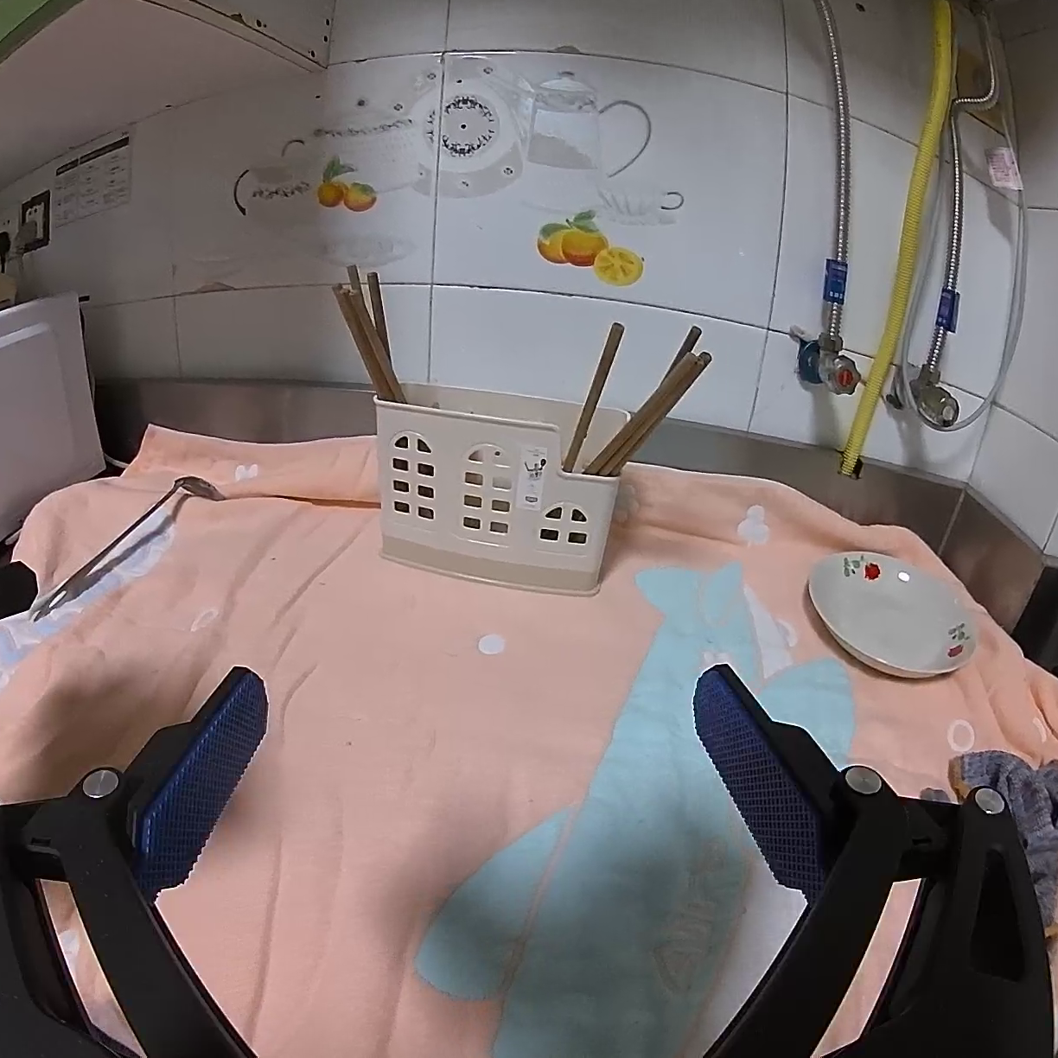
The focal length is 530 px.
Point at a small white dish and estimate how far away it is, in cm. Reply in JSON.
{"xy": [893, 615], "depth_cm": 38.4}
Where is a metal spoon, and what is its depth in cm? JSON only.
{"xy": [192, 486], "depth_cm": 49.0}
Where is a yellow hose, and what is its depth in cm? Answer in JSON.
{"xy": [898, 318], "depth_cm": 36.3}
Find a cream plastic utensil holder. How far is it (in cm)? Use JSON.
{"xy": [480, 501], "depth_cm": 40.8}
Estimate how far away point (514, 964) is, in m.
0.18
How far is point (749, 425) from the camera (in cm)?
48.0
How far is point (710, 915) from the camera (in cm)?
19.2
